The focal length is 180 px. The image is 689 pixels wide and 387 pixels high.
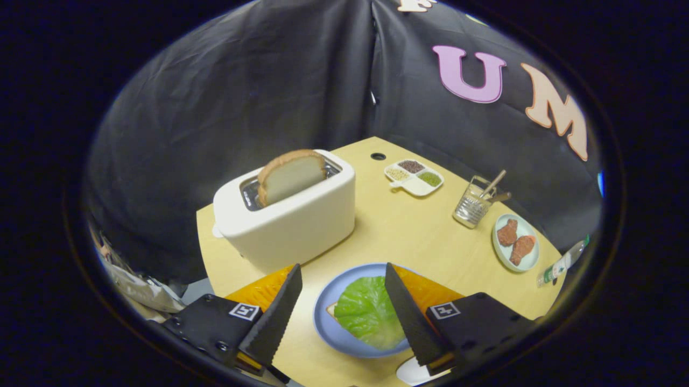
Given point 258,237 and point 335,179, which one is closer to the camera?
point 258,237

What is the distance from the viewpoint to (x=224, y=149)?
48.8 centimetres

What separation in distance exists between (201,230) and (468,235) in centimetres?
68.4

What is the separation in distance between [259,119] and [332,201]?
526 mm

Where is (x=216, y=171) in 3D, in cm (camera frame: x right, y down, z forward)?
(-49.4, -12.4, 50.8)

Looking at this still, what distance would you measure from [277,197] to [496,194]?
46.2 cm

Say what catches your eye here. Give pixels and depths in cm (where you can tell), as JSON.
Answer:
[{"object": "leafy greens", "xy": [366, 311]}, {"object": "orange mats", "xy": [258, 290], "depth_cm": 8.9}, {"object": "toaster", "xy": [285, 215], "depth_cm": 20.0}, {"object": "bottle", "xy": [562, 262]}, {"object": "blue plate", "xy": [329, 293], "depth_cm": 25.0}, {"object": "divided dish", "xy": [413, 177], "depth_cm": 49.6}]

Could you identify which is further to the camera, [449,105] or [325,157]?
[449,105]

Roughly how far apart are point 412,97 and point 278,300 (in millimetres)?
864

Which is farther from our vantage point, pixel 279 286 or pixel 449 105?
pixel 449 105

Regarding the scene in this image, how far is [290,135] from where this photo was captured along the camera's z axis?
0.64 metres

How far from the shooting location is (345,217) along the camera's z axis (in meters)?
0.30

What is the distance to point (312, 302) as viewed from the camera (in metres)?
0.25

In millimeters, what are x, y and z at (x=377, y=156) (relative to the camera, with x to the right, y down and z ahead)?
(102, -187, 628)

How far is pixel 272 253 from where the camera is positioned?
0.23m

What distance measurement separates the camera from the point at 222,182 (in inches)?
21.73

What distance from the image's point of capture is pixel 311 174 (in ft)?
0.72

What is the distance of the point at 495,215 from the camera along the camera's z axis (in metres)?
0.39
